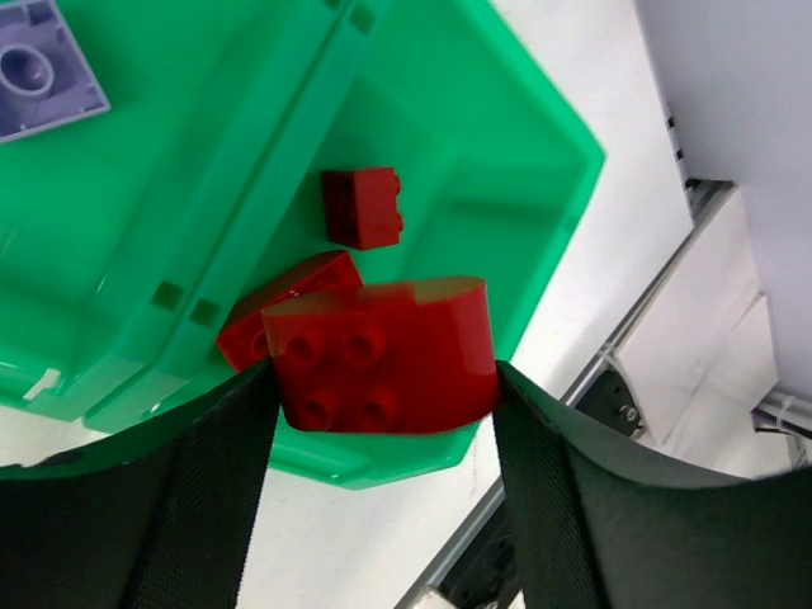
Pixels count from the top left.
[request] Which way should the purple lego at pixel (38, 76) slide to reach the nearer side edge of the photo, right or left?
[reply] Left
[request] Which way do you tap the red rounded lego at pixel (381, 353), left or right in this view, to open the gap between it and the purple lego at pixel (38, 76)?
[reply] Right
